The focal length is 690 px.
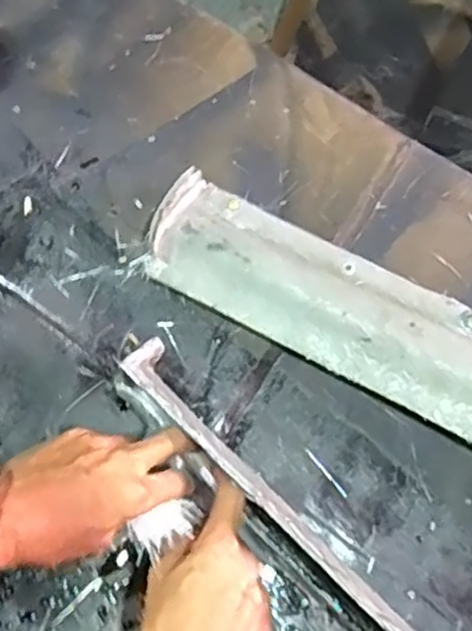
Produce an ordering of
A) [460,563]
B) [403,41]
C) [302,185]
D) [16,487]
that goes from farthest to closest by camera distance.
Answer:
[403,41] > [302,185] > [460,563] > [16,487]

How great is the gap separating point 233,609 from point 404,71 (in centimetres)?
123.1

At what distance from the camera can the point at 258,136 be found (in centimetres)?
67.6

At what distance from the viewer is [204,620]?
440 millimetres

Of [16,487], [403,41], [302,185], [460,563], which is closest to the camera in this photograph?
[16,487]

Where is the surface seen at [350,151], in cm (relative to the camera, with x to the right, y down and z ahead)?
(11.3, -16.2, 67.5)

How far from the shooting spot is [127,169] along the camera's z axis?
0.650 meters

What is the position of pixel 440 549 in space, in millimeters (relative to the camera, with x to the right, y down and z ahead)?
(160, 180, 591)

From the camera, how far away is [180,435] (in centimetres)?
48.3

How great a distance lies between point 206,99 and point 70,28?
0.527ft

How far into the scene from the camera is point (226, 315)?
599 millimetres

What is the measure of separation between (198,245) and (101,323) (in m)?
0.108

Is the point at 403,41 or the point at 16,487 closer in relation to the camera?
the point at 16,487

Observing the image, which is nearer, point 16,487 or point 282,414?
point 16,487

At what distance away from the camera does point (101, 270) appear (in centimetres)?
61.8

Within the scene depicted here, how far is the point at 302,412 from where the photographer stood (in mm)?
615

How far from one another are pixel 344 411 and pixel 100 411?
0.207 m

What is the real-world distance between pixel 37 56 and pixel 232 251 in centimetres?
29.4

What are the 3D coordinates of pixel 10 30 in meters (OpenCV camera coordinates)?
(-0.233, -0.292, 0.669)

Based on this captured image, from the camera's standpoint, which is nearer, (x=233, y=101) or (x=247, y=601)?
(x=247, y=601)

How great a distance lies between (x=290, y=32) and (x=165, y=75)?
32.91 inches

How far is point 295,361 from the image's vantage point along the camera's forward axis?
0.622m

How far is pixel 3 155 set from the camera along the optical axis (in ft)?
2.085
